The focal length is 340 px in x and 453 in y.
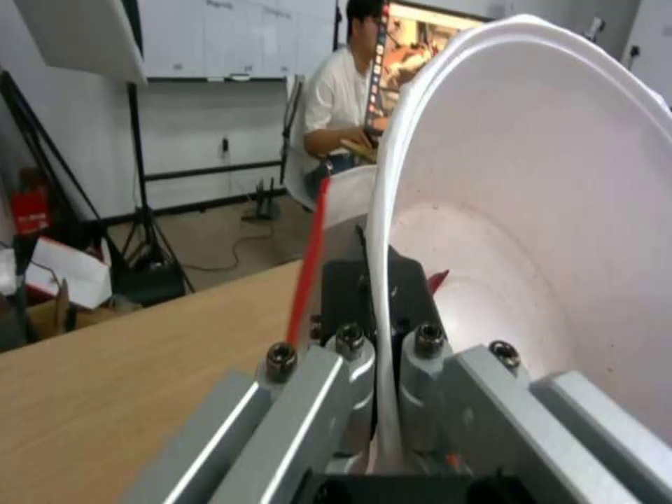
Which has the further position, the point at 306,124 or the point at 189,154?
the point at 189,154

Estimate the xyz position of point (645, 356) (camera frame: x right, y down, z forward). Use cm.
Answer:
(18.0, 4.5, 19.5)

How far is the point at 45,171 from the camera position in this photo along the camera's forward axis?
2123mm

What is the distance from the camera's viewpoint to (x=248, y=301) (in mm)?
660

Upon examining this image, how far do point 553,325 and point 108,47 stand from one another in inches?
64.42

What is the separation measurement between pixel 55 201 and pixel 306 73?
2052 millimetres

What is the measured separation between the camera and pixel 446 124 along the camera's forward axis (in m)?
0.193

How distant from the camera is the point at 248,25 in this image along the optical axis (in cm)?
264.1

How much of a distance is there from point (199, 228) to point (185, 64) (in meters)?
0.940

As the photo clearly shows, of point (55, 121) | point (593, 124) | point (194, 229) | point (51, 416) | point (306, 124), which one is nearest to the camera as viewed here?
point (593, 124)

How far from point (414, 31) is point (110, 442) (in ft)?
4.245

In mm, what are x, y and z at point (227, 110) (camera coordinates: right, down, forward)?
(-917, -914, 2897)

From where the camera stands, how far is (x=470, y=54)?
16.3cm

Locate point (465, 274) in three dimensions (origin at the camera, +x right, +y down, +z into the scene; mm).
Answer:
(85, 10, 224)

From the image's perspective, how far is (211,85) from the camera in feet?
9.006

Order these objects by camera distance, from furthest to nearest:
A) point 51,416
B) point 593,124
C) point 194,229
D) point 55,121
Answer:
point 194,229 → point 55,121 → point 51,416 → point 593,124

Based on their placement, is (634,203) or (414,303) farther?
(634,203)

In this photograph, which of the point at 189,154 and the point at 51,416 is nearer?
the point at 51,416

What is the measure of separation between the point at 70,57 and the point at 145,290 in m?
0.891

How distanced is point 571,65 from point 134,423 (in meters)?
0.522

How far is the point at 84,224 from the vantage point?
223.7cm

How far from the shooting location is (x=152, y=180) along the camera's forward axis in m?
2.599

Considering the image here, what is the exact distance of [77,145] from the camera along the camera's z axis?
2345 millimetres
